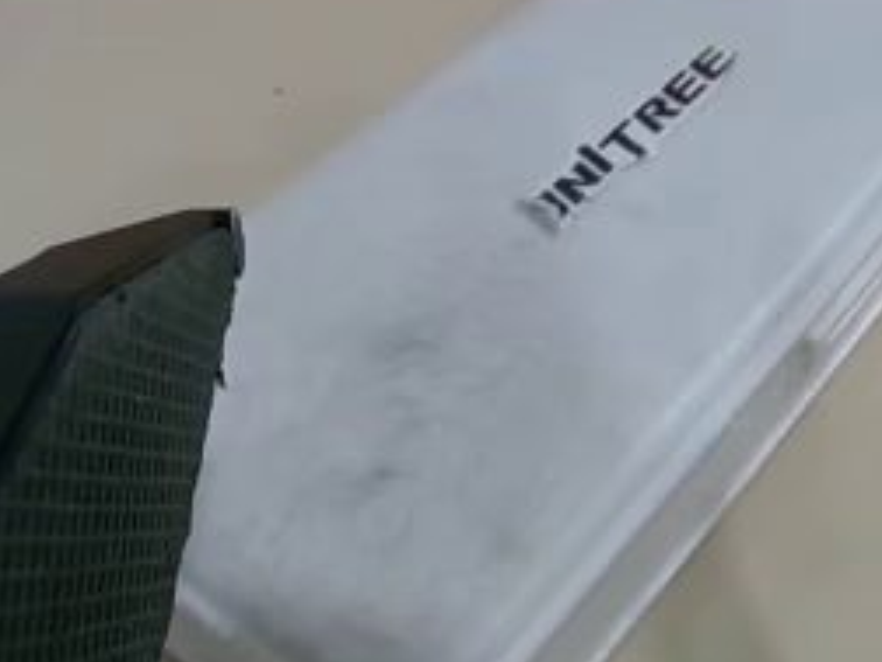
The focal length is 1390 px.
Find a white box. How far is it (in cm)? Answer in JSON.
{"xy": [544, 313], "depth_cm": 17.6}
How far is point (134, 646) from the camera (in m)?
0.080
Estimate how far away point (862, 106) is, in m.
0.208
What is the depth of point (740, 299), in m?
0.177
